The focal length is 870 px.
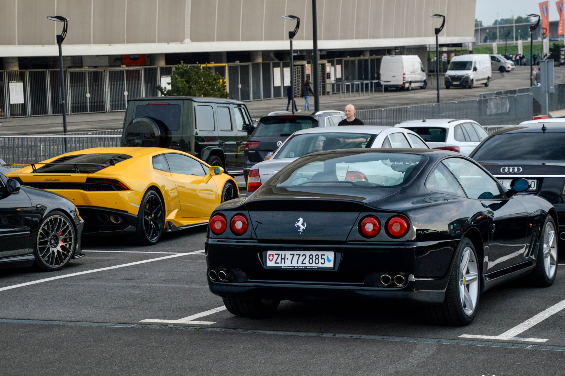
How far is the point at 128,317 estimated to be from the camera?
704cm

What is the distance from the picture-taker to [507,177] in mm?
9555

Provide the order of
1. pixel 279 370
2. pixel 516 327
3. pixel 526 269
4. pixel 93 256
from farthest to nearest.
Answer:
pixel 93 256 > pixel 526 269 > pixel 516 327 > pixel 279 370

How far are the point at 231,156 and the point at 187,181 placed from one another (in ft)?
20.5

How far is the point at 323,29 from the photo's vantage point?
199 feet

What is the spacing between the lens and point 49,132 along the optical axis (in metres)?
33.5

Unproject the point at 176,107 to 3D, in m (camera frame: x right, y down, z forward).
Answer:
(-2.10, -1.59, 17.25)

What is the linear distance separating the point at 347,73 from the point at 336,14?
7.61m

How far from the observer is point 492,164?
32.2 feet

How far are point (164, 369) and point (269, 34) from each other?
5164 cm

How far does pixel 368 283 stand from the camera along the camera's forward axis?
5.99m

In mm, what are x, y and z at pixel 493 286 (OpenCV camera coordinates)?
(1716, 797, 7073)

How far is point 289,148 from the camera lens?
12682 mm

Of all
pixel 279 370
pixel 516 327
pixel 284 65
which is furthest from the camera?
pixel 284 65

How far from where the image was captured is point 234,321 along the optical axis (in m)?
6.84

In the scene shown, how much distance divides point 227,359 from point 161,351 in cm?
52

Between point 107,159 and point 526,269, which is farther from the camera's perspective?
point 107,159

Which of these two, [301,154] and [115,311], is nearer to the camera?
[115,311]

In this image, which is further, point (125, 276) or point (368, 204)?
point (125, 276)

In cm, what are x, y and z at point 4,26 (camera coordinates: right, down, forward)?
(-1309, -757, 4108)

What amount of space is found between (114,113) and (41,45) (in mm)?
6781

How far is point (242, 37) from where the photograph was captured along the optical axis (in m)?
53.7

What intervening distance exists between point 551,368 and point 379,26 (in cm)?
6390
